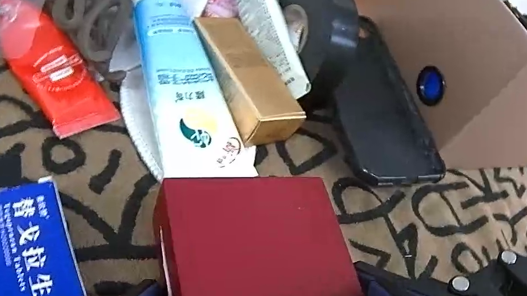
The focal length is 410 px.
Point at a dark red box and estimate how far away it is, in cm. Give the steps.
Pixel: (262, 272)
Edges: (170, 294), (354, 264)
Size in the image = √((354 - 170)² + (294 - 264)²) = 186 px
Physical size ≈ 6.1 cm
Distance from the camera = focal length · physical size / size in the image = 410 · 6.1 / 186 = 13.4 cm
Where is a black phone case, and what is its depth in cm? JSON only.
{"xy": [383, 112], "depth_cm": 24.6}
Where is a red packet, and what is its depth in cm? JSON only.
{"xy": [58, 73], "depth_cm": 18.9}
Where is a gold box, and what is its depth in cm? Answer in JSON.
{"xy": [251, 79], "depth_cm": 21.1}
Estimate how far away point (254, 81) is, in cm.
21.1
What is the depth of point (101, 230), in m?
0.164
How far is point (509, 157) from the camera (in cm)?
28.7
